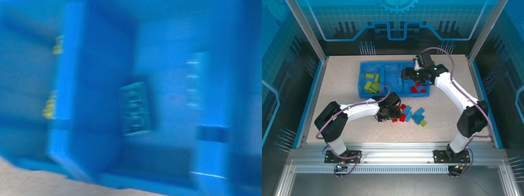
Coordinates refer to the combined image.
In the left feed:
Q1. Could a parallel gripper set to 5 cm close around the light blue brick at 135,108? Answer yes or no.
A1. Yes

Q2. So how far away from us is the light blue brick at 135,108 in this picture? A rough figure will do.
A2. Maybe 32 cm.

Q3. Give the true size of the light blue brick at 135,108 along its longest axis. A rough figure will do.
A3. Around 6 cm long.

